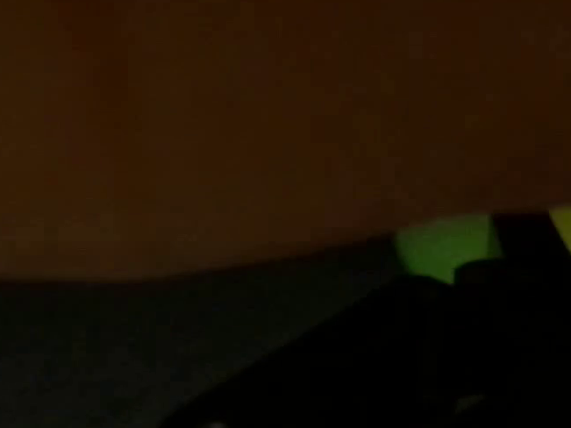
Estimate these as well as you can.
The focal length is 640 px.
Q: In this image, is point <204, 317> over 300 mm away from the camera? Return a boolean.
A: False
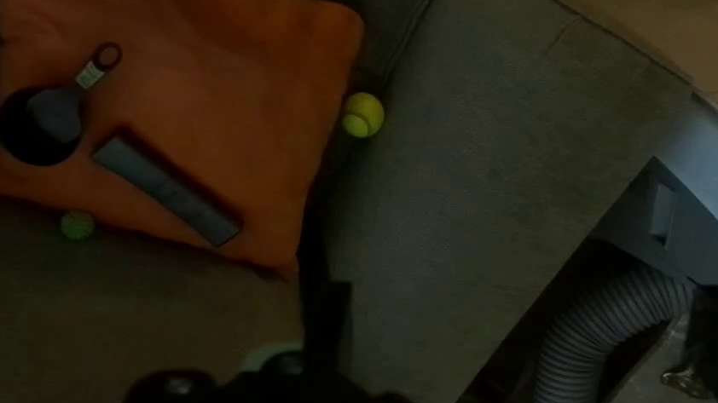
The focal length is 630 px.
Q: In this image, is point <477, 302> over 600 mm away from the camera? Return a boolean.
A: True
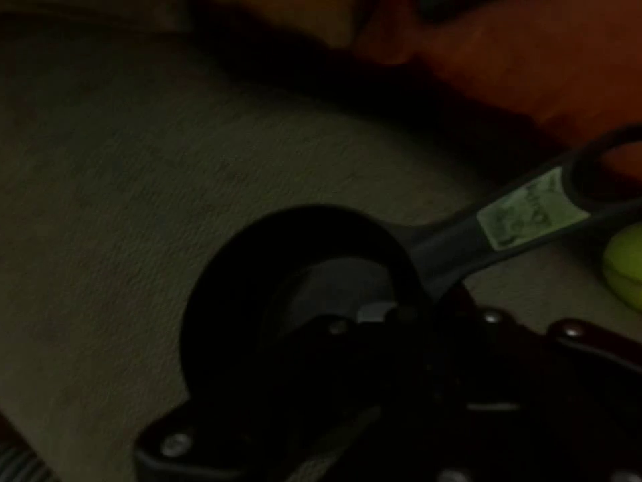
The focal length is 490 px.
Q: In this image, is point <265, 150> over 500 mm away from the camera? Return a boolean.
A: False
